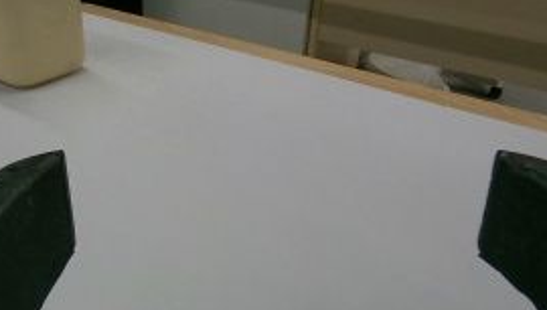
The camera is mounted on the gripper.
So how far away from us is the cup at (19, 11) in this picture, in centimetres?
32.8 cm.
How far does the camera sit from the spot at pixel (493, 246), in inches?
3.8 in.
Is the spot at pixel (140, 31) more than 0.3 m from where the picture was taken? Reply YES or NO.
YES.
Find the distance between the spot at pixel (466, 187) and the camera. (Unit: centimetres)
29.5 cm.
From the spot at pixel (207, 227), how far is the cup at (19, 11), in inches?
9.6 in.
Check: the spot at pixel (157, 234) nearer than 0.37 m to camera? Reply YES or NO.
YES.
